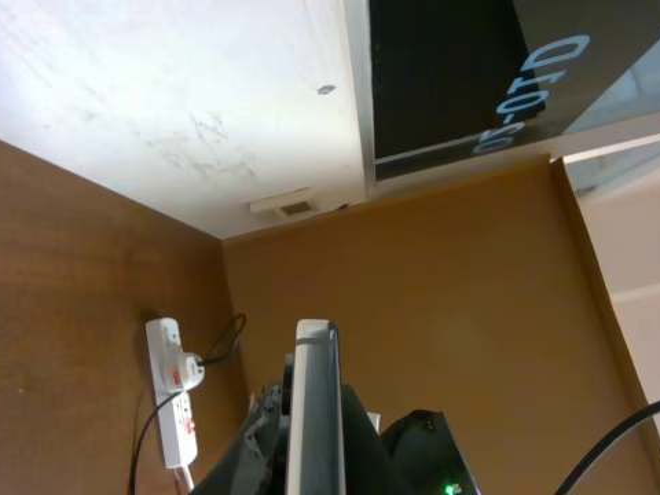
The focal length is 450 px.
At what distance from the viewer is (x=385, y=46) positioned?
543mm

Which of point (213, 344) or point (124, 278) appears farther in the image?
point (213, 344)

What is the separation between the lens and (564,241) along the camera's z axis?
0.967 meters

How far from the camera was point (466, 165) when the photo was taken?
1.028 metres

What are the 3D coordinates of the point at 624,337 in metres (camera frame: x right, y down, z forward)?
(0.573, 0.175, 0.877)

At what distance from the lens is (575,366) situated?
905 mm

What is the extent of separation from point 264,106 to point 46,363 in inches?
13.52

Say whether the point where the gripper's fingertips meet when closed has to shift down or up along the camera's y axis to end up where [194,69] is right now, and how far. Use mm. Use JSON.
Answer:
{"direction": "up", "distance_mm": 193}

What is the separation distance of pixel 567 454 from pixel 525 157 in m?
0.625

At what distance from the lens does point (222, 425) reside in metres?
0.812

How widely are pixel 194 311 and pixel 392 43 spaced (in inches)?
21.88

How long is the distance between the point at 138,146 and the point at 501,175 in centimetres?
77.4

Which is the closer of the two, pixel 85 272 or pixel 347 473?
pixel 347 473

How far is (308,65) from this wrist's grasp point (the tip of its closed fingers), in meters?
0.393

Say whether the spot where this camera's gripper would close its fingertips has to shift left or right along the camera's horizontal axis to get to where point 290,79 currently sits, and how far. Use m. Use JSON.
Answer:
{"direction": "left", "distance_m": 0.036}

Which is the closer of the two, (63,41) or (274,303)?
(63,41)

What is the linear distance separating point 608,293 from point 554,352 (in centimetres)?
15.6

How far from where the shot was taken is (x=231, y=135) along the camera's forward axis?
531mm

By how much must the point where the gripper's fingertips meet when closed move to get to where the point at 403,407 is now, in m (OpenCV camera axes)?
(0.157, 0.301, 0.841)

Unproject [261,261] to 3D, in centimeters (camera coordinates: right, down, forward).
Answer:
(-15.9, 3.3, 103.9)

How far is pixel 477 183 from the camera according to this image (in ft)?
3.281

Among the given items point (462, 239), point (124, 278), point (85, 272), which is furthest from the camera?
point (462, 239)

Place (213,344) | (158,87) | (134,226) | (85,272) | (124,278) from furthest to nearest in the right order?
(213,344)
(134,226)
(124,278)
(85,272)
(158,87)

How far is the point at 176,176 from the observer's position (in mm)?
623

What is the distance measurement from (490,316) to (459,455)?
2.348ft

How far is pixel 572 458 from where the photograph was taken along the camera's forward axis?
0.874 metres

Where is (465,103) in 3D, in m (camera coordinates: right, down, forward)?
(0.228, -0.243, 0.760)
